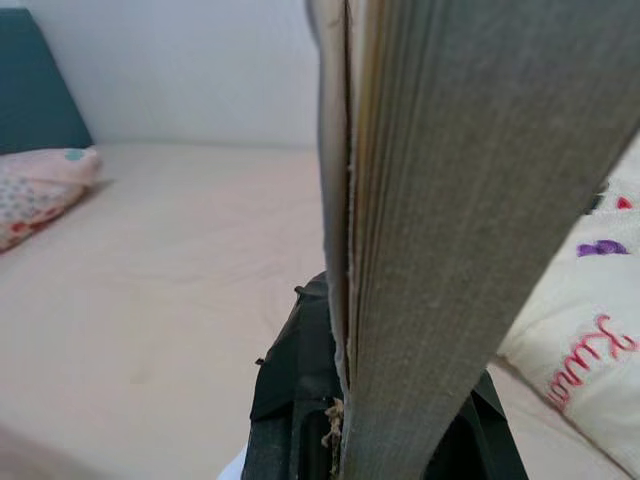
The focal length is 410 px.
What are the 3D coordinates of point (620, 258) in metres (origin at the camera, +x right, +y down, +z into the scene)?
(0.351, 0.029, 0.469)

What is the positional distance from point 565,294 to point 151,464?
1.526ft

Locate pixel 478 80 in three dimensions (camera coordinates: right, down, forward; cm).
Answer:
(1.8, -1.7, 4.5)

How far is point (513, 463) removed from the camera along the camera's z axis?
0.061 metres

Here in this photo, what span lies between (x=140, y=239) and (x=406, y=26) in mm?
839

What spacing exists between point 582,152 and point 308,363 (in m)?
0.050

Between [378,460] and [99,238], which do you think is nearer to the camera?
[378,460]

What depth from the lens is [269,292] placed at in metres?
0.617

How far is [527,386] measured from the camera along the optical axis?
1.313 feet

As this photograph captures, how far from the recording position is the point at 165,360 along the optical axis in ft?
1.744

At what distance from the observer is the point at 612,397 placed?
347 millimetres

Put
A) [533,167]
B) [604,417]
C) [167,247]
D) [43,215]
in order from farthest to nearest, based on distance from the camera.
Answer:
[43,215]
[167,247]
[604,417]
[533,167]

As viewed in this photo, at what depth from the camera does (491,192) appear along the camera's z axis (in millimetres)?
49

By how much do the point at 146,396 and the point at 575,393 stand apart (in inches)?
18.21

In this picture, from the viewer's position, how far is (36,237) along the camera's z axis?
880 mm

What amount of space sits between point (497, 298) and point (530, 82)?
0.027 meters

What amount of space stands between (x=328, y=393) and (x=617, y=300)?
1.475 feet

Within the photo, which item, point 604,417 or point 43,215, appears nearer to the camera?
point 604,417

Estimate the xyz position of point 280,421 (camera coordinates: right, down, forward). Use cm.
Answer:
(-0.6, 2.9, 6.3)

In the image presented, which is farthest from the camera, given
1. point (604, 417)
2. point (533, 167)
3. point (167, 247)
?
point (167, 247)

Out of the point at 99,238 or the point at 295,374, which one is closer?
the point at 295,374

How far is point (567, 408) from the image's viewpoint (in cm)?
36.5

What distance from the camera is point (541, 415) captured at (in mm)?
388
